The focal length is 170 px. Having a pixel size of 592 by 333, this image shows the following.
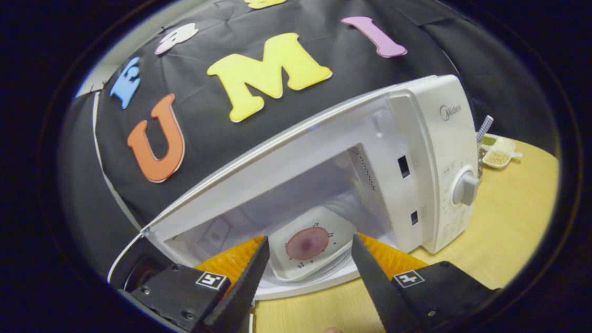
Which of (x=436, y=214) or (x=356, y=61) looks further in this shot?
(x=356, y=61)

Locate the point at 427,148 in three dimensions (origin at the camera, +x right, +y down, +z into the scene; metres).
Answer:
(0.103, -0.017, 0.102)

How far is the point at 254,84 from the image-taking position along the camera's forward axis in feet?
1.485

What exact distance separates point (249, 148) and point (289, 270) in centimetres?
39.0

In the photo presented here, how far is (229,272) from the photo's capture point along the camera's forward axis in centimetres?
7.8

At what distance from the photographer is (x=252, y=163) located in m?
0.132

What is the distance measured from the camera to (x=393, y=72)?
0.434m

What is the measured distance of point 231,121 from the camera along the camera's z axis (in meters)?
0.471

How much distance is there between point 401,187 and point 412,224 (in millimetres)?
69

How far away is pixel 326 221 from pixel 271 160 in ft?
0.696

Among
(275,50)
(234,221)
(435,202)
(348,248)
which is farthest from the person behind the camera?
(275,50)

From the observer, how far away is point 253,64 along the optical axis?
438 mm

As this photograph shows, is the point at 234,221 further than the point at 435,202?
Yes

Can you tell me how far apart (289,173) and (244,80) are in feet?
1.551

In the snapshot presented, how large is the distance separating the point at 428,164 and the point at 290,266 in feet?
0.816

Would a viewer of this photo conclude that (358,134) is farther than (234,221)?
No

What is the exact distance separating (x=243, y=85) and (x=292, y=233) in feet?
1.600

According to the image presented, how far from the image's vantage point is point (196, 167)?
47.6cm

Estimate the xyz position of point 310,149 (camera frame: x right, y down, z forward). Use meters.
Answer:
(0.012, -0.015, 0.131)

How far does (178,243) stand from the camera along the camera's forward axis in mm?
173

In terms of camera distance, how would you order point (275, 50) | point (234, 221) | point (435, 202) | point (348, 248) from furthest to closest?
point (275, 50) > point (234, 221) > point (348, 248) > point (435, 202)

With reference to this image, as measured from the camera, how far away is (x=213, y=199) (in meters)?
0.138

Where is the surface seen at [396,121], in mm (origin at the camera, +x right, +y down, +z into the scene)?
(87, -46, 122)
